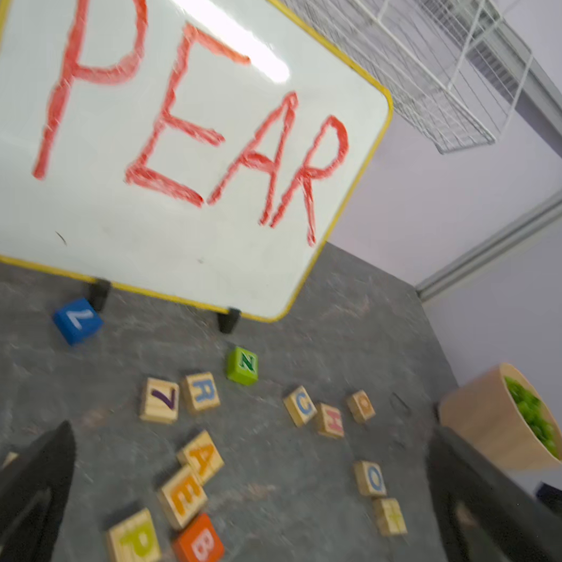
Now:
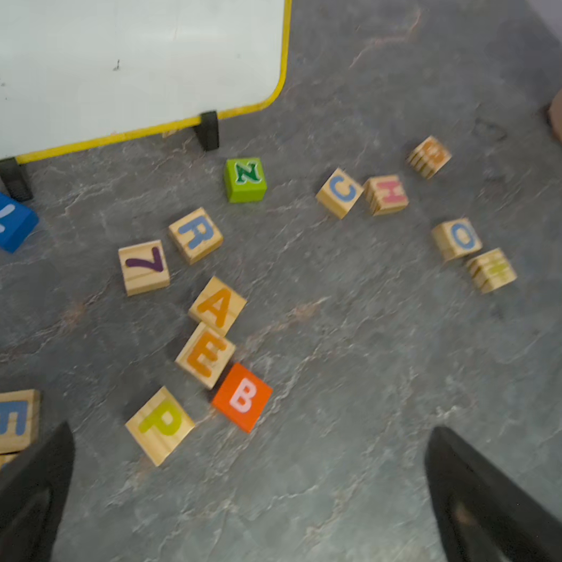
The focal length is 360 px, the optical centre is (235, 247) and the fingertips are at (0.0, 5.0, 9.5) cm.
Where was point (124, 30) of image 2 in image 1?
[215, 246]
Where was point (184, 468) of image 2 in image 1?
out of view
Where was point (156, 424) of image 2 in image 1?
[133, 540]
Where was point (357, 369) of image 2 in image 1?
out of view
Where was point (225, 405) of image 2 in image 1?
[187, 548]
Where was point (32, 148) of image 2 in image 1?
[119, 279]
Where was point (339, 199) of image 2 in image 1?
[299, 410]
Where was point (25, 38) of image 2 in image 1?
[165, 225]
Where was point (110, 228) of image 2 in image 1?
[142, 358]
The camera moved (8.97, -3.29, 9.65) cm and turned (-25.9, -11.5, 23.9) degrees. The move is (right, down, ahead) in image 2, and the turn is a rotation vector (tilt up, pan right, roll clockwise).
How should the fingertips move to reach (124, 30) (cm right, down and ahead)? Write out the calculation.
Same point in image 1: (215, 246)
Lens distortion: small
Without the rotation = (215, 246) rotated by (25.9, 11.5, -23.9) degrees = (253, 68)
Disparity in x = 253 − 124 = 129 px
Pixels from centre = 253 − 235 = 18 px
Depth = (focal length × move right − pixels from centre × move ahead) ÷ disparity = (360 × 8.97 − 18 × 9.65) ÷ 129 = (3229.2 − 173.7) ÷ 129 = 3055.5 ÷ 129 = 23.7 cm
Right of the camera ≈ -7.4 cm
Down from the camera ≈ -13.4 cm
Offset = (right, down, depth) − fingertips = (-7.4, -13.4, 23.7) − (0.0, 5.0, 9.5) = (-7.4, -18.4, 14.2) cm
Between the fingers? no
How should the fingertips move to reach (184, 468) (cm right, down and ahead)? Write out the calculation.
Same point in image 1: out of view, so can't triangulate
Depth by eye ≈ 22.1 cm
Right of the camera ≈ -3.1 cm
Down from the camera ≈ 12.8 cm
Offset = (right, down, depth) − fingertips = (-3.1, 12.8, 22.1) − (0.0, 5.0, 9.5) = (-3.1, 7.8, 12.6) cm
Between the fingers? no
